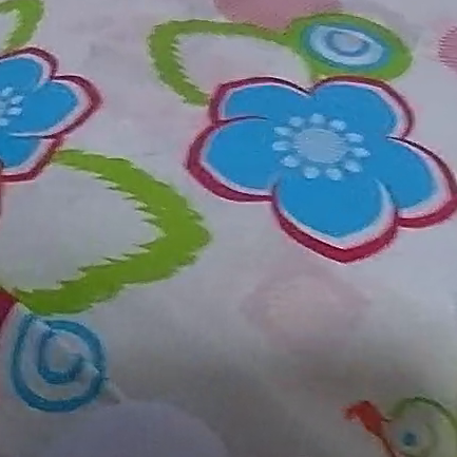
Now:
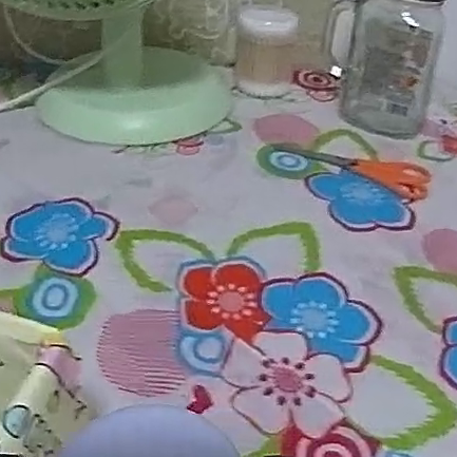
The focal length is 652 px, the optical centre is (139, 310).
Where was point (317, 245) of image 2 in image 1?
[38, 17]
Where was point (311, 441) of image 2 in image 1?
out of view
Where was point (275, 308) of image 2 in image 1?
out of view
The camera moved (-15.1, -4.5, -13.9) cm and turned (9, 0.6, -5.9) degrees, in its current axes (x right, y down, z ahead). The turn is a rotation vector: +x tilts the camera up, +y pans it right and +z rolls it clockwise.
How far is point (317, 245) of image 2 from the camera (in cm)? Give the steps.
Same point in image 1: (38, 17)
Lens distortion: too large to triangulate
Estimated depth ≈ 41.2 cm
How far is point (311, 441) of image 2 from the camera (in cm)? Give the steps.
Same point in image 1: out of view, so can't triangulate
Estimated depth ≈ 30.3 cm
